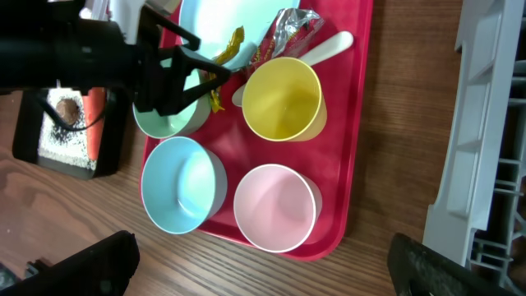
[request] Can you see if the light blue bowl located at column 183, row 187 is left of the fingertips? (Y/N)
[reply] Y
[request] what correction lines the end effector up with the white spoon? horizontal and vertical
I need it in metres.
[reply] right by 0.086 meters, up by 0.055 meters
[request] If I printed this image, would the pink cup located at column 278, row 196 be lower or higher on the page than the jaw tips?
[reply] higher
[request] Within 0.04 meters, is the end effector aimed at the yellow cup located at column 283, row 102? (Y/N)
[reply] Y
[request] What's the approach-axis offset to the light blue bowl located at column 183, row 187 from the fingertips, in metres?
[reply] roughly 0.250 meters
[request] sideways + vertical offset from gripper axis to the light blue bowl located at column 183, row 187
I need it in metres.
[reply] left by 0.111 meters, down by 0.139 meters
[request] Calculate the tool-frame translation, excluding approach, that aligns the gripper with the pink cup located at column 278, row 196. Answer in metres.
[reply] right by 0.019 meters, down by 0.105 meters
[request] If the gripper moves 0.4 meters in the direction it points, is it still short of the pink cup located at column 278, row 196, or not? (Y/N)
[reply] N
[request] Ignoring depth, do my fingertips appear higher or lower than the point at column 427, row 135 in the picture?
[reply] lower
